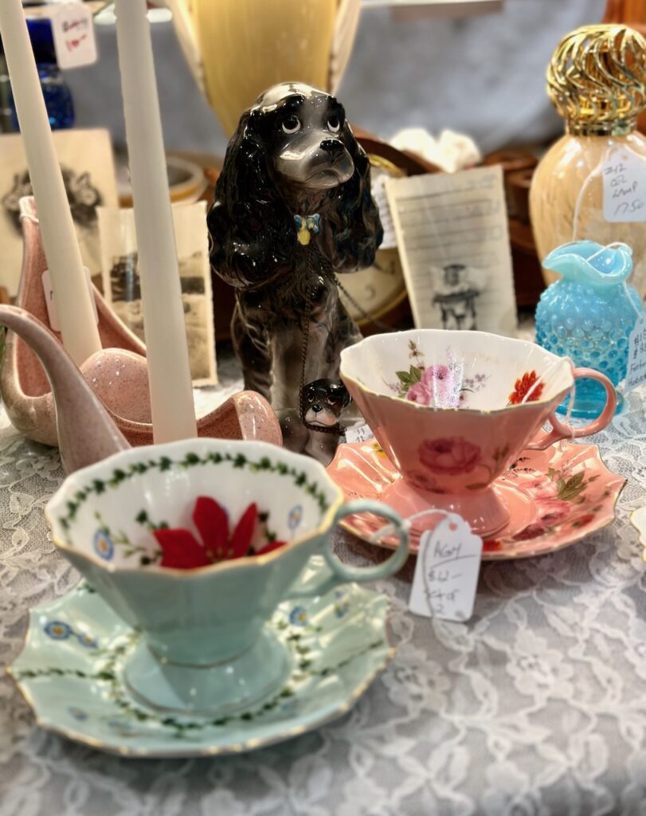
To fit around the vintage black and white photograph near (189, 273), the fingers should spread 2.5 inches.
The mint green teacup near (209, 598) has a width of 4.1 inches.
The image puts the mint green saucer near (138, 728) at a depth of 21.1 inches.
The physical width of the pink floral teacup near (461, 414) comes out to 3.6 inches.
